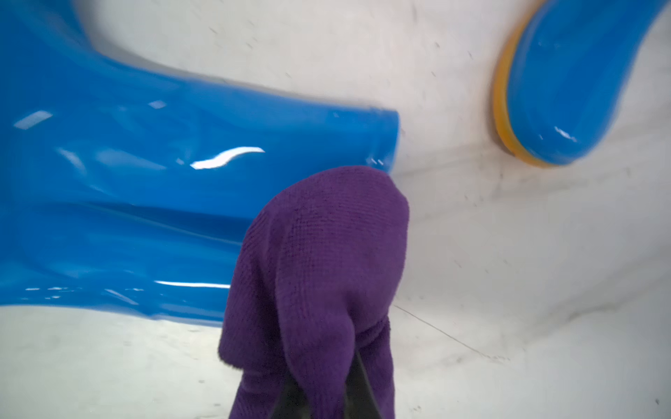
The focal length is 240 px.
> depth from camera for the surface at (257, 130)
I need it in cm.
13.4
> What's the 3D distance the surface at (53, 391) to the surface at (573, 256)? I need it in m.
0.355
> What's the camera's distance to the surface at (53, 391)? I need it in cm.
13.5
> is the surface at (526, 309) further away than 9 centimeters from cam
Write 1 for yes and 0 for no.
1
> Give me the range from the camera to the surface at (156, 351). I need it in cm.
14.2
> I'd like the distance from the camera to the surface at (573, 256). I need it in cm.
17.9
